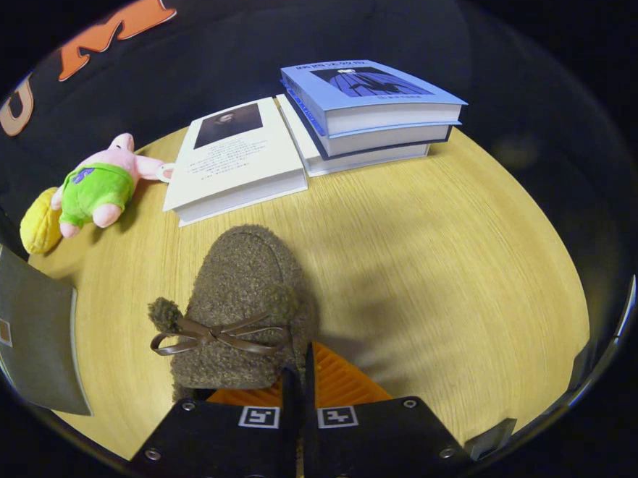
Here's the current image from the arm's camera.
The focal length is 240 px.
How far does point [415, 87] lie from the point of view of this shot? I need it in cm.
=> Approximately 21.4 centimetres.
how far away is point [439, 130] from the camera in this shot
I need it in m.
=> That's 0.233 metres.
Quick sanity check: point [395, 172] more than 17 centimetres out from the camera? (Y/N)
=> Y.
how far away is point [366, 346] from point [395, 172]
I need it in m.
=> ~0.229 metres
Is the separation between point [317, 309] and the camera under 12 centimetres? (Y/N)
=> N.
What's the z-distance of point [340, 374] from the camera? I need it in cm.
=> Approximately 10.0 centimetres.
